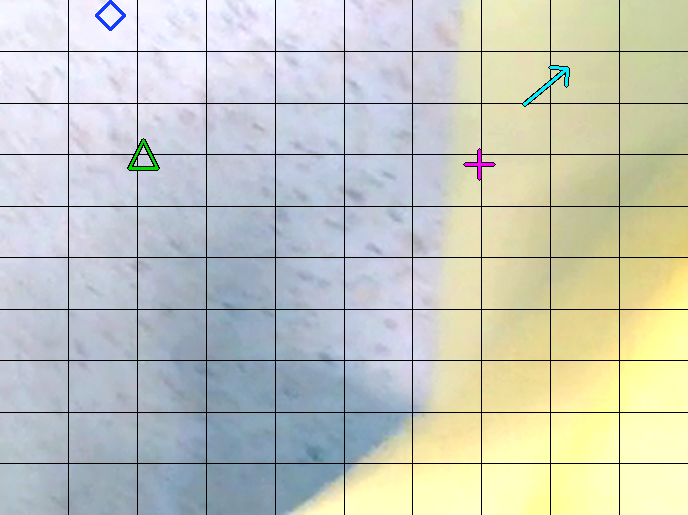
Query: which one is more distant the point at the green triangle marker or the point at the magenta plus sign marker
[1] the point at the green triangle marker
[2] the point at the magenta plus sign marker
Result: [1]
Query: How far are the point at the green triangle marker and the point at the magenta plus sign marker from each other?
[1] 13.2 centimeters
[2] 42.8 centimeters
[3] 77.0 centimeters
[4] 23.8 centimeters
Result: [1]
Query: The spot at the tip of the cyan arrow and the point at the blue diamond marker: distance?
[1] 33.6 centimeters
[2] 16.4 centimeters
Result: [2]
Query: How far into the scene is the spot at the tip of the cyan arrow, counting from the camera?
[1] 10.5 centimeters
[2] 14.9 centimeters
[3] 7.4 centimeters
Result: [2]
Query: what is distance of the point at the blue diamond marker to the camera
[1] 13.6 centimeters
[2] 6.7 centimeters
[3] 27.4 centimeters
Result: [3]
